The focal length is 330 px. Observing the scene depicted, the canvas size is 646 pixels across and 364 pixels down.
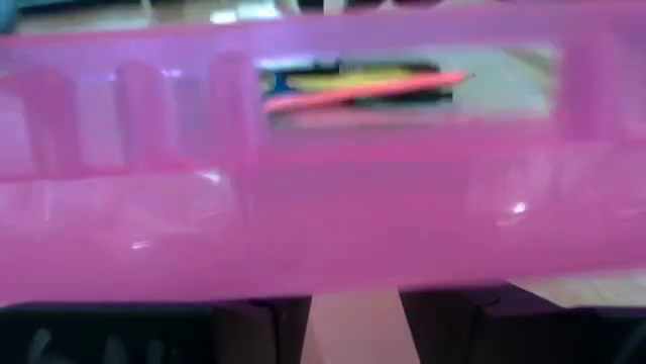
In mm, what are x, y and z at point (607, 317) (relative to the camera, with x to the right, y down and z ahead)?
(30, 14, 34)

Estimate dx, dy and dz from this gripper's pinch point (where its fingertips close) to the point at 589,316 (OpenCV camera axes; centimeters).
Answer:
(1.9, -0.5, -7.4)

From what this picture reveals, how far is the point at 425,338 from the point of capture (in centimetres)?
8.0

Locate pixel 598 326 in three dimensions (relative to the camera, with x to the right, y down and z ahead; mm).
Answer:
(29, 15, 35)

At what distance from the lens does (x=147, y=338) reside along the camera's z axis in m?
0.035

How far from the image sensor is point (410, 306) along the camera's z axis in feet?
0.287

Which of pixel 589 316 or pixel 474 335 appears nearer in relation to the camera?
pixel 589 316

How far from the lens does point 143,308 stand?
36mm

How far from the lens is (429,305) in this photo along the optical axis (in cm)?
7.6

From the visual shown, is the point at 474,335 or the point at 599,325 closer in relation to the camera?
the point at 599,325

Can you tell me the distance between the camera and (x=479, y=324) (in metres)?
0.056

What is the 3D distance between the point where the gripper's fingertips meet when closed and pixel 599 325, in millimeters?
77

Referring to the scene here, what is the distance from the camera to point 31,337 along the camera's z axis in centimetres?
3.5

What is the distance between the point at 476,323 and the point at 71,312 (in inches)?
2.33

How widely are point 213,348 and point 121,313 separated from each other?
10 millimetres

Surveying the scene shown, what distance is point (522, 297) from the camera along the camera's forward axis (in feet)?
0.200

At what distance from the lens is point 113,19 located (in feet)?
1.424

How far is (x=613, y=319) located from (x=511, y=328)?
16mm

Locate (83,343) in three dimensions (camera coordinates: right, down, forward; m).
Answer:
(-0.027, 0.017, 0.035)
